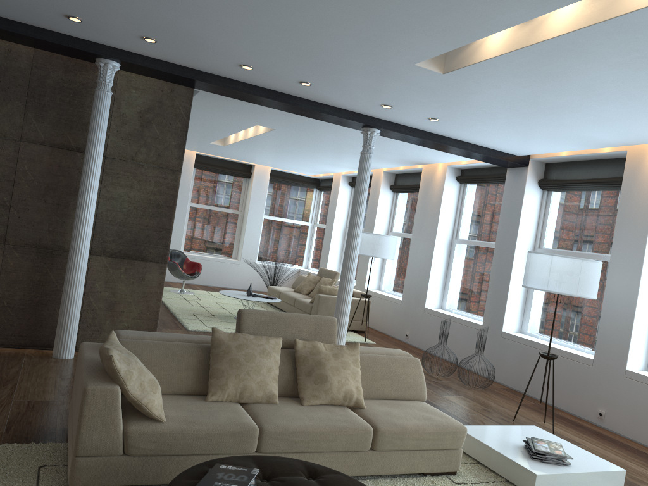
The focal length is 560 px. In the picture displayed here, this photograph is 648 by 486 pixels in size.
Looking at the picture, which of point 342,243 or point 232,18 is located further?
point 342,243

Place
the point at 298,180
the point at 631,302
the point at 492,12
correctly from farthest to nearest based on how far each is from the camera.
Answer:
the point at 298,180 → the point at 631,302 → the point at 492,12

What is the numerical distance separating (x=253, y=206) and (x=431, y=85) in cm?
894

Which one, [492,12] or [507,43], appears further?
[507,43]

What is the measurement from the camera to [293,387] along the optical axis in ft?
13.0

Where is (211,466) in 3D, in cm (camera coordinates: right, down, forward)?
(-55, 109, 274)

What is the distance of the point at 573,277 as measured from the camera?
5276 millimetres

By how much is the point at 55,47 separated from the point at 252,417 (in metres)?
3.93

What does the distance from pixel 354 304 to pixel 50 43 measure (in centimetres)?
611

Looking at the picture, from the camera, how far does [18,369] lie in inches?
191

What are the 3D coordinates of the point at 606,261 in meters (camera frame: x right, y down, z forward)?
(3.31, 0.22, 6.58)

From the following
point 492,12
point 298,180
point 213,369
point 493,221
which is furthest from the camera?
point 298,180

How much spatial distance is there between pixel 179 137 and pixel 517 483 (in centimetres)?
453

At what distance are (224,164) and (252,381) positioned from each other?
1019 centimetres

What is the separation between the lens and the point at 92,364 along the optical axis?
131 inches

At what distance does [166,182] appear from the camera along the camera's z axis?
19.6ft

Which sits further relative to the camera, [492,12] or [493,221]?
[493,221]

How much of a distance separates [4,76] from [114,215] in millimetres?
1615

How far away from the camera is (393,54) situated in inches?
168

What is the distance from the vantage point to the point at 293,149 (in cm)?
988

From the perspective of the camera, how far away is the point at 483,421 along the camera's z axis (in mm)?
5499

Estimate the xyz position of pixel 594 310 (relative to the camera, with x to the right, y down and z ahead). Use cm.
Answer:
(320, 80, 664)

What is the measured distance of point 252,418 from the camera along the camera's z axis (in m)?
3.48
